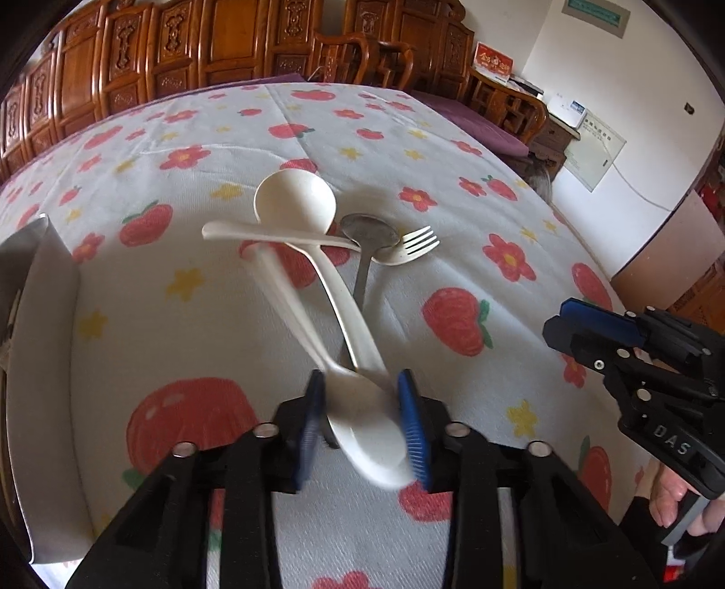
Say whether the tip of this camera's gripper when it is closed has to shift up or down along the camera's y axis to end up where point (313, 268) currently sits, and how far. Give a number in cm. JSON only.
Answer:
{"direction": "up", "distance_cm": 5.9}

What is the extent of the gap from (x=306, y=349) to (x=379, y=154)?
0.769ft

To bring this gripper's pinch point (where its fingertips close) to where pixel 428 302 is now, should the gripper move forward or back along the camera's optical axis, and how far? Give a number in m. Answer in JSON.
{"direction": "forward", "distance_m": 0.041}

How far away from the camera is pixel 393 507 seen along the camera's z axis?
0.10 meters

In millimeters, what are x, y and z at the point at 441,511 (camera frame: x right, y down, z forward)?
(38, 99, 105)

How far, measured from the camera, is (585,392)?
0.16 m

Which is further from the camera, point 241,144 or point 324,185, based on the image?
point 241,144

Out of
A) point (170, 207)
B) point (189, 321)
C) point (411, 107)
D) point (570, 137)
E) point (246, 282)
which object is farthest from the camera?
point (570, 137)

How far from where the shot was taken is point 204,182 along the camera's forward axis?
194mm

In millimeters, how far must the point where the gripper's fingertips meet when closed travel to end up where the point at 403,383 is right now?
29

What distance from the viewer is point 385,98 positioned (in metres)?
0.43

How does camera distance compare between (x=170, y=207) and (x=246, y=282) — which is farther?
(x=170, y=207)

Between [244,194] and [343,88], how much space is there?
43.2 centimetres

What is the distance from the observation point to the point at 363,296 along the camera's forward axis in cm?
16.2

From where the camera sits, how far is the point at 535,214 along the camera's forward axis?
0.29 metres

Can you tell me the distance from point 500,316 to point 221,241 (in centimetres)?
19.7

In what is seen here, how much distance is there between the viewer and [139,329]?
0.394 ft

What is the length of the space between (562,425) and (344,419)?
15.2 cm

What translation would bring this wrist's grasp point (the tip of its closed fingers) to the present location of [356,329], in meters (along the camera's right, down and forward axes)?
(-0.002, -0.025, 0.000)

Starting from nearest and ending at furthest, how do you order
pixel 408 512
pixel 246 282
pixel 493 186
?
pixel 408 512
pixel 246 282
pixel 493 186

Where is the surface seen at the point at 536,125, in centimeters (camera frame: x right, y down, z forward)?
(73.0, -76.7, 80.7)

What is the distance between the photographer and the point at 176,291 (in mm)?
138

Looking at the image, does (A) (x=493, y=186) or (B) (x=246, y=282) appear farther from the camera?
(A) (x=493, y=186)

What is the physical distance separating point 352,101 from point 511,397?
0.48m

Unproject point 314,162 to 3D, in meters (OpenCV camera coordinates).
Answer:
(-0.045, -0.138, 0.235)

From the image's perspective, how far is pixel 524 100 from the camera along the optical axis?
79.4 cm

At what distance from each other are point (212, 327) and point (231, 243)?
0.06 metres
